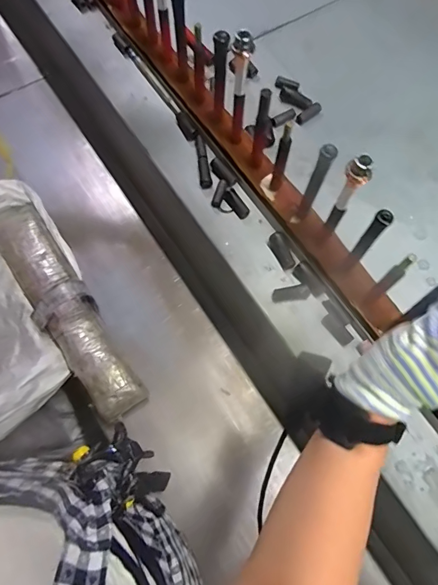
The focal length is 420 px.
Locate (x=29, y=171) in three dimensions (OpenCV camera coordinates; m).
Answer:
(-0.411, -0.261, 0.917)

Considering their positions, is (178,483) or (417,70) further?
(417,70)

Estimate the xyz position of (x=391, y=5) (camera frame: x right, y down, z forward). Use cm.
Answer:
(33.4, -55.5, 81.7)

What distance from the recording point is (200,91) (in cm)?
69.9

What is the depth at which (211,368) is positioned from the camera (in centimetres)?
74.3

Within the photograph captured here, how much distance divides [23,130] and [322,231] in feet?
2.481

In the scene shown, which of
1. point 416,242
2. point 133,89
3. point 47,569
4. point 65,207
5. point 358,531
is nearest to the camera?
point 47,569

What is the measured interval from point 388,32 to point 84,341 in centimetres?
77.3

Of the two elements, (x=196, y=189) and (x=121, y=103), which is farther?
(x=121, y=103)

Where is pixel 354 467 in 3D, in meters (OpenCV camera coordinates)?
(0.108, 0.139, 0.338)

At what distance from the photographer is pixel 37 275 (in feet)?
2.416

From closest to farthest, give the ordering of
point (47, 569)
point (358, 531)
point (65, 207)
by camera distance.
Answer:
point (47, 569), point (358, 531), point (65, 207)

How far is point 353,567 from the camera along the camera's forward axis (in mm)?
328

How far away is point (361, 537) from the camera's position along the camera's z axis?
1.105ft

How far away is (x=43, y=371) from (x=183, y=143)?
431mm

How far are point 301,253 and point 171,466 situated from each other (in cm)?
39.2

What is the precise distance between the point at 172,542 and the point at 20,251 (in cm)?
54.8

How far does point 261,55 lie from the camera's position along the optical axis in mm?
769

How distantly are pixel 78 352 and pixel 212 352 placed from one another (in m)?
0.227

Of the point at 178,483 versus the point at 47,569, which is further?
the point at 178,483

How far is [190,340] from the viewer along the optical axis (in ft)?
2.529

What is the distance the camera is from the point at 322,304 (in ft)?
1.921

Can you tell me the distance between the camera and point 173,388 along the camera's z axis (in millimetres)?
739
